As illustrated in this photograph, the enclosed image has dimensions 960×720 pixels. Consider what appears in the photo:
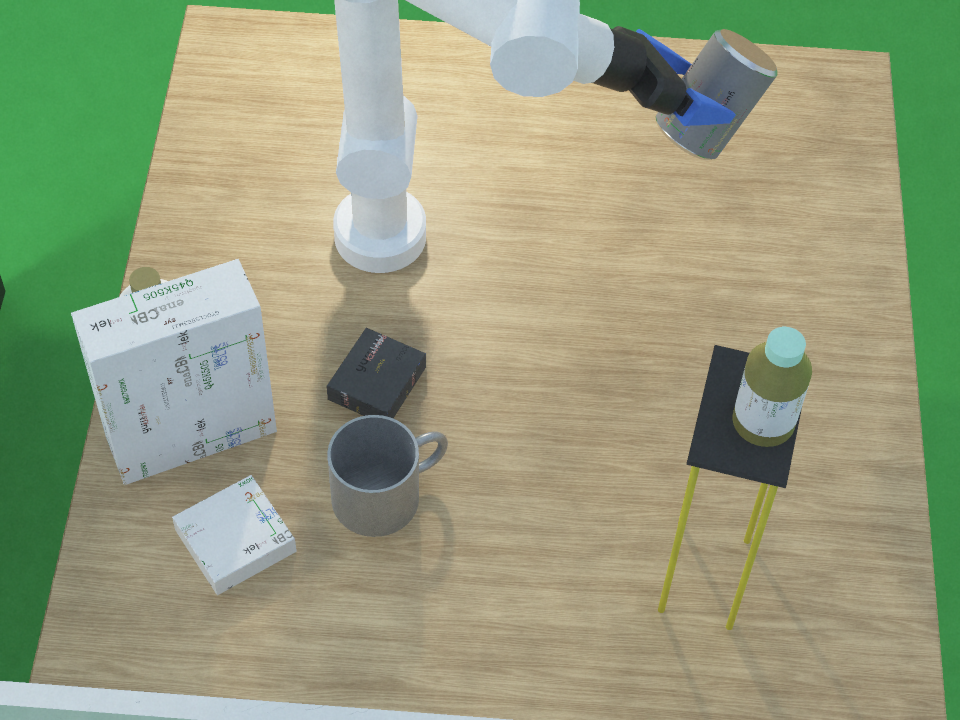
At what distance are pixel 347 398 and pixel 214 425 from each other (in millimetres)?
142

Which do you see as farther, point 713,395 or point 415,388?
point 415,388

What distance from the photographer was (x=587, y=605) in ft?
5.545

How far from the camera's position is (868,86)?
6.848ft

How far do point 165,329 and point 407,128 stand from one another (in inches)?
14.04

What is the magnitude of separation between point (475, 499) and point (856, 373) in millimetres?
431

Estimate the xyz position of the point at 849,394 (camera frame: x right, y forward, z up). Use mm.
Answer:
(386, 1836, -36)

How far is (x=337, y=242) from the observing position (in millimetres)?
1909

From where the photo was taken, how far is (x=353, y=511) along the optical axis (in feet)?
5.559

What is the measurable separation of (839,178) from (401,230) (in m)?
0.509

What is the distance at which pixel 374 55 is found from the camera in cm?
166.5

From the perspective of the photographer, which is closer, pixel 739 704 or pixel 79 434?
pixel 739 704

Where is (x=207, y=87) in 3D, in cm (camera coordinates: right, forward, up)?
(-31.9, 206.0, 31.9)

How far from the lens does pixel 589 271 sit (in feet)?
6.299

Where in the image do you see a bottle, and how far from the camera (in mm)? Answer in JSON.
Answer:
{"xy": [773, 388], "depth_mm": 1388}

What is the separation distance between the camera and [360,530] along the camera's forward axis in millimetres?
1721

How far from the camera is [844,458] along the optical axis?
1792 millimetres

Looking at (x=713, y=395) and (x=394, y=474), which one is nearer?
(x=713, y=395)
